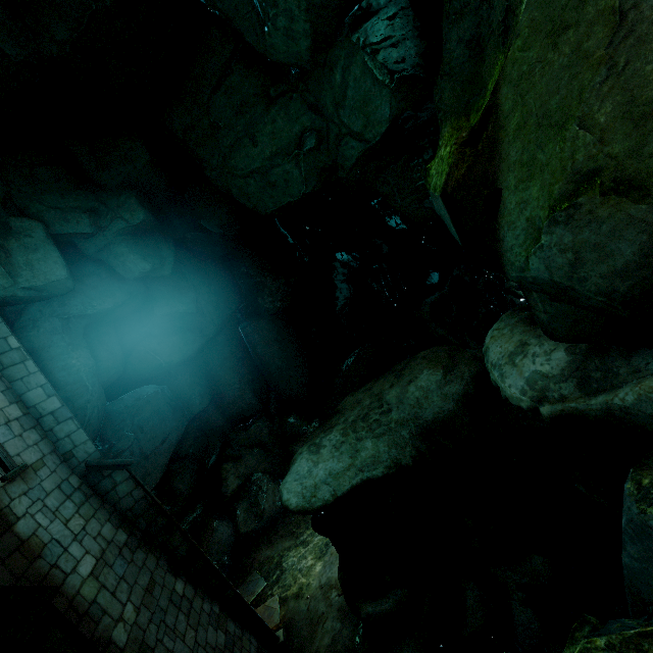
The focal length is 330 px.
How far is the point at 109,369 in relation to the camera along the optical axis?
11.0m

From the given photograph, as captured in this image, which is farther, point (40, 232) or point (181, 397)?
point (181, 397)

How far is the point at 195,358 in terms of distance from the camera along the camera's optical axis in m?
16.2

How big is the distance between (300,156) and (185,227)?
7.11 metres

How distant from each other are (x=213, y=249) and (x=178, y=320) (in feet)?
11.7

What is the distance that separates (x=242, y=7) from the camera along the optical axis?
620 cm

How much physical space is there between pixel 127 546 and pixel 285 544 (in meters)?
8.13

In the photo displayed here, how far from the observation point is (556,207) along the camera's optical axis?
2855 mm

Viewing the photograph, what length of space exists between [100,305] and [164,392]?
6009mm

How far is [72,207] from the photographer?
8.89 metres

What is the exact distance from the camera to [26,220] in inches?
320

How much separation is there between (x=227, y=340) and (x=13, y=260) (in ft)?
30.4

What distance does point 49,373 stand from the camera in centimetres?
865

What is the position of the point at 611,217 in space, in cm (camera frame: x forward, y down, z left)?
(257, -86, -225)

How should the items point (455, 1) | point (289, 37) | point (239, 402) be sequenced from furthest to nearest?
point (239, 402), point (289, 37), point (455, 1)

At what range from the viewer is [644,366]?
10.0 ft

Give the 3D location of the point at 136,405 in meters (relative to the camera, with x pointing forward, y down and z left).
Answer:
(12.59, 3.05, 7.34)

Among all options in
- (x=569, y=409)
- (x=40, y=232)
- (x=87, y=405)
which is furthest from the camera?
(x=87, y=405)

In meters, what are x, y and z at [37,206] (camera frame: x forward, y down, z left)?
(8.32, -3.06, 7.37)

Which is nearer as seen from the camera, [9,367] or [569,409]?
[569,409]

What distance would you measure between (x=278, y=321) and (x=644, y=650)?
53.6ft

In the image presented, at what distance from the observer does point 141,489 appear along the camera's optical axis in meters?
8.43
